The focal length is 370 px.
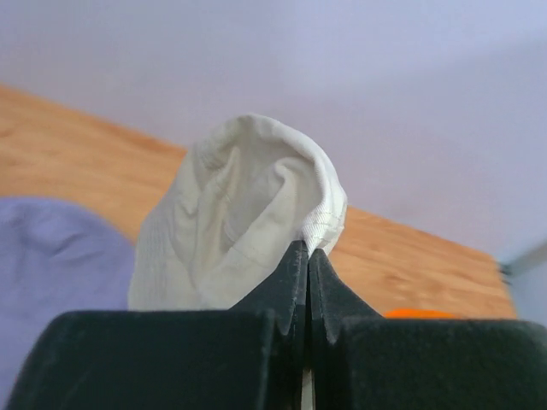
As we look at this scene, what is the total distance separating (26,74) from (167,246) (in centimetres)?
48.2

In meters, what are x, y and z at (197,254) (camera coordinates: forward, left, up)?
(0.206, 0.041, -0.027)

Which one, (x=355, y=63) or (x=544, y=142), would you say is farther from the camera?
(x=544, y=142)

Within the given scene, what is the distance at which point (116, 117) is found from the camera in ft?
1.964

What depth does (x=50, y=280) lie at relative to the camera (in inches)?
14.29

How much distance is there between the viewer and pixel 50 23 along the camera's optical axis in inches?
19.18

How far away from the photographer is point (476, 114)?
22.16 inches

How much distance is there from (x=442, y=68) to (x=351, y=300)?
52.0cm

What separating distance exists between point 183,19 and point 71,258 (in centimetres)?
31.2

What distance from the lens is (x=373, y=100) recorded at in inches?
21.69

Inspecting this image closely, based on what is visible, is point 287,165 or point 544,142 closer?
point 287,165

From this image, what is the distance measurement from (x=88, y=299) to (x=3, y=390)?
0.093m

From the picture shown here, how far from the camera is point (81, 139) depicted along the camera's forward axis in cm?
56.8

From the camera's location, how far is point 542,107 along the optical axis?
54.4 cm

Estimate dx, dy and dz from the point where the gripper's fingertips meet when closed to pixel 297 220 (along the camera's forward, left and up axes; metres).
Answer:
(0.022, 0.003, 0.013)

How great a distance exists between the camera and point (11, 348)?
0.350 meters

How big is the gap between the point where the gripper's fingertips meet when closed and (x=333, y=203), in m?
0.027

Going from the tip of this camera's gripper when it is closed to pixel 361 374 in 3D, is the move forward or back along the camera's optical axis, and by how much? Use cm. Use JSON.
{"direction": "back", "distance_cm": 11.8}

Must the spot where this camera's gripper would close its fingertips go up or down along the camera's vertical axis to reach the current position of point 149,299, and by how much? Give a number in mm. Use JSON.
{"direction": "down", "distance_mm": 34}

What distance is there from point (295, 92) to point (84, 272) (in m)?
0.361

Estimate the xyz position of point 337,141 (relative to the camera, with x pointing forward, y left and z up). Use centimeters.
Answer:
(61.8, -10.9, 10.7)

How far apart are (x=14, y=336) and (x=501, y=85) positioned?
0.667 meters

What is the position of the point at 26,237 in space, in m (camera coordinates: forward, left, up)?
(0.366, 0.229, -0.031)

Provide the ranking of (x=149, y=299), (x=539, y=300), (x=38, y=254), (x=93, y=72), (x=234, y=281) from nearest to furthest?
1. (x=234, y=281)
2. (x=149, y=299)
3. (x=38, y=254)
4. (x=93, y=72)
5. (x=539, y=300)

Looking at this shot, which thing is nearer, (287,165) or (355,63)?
(287,165)

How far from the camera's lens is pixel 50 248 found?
366 millimetres

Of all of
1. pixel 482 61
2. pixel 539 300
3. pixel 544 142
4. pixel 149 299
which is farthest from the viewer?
pixel 539 300
